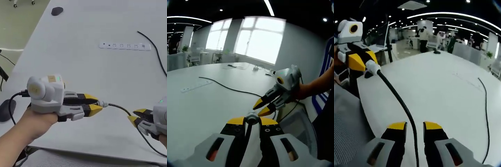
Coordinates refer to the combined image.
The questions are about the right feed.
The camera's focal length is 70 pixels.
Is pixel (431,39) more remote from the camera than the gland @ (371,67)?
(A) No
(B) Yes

(B) Yes

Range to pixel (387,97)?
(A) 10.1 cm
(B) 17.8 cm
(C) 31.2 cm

(C) 31.2 cm

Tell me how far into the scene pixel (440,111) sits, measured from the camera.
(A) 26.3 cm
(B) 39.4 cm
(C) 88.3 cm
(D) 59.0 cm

(A) 26.3 cm

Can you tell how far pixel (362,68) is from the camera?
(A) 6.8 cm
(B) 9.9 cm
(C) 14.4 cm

(B) 9.9 cm

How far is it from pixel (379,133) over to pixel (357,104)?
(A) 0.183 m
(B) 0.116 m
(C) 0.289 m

(A) 0.183 m

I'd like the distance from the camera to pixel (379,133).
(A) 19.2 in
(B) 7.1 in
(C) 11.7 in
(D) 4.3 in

(B) 7.1 in

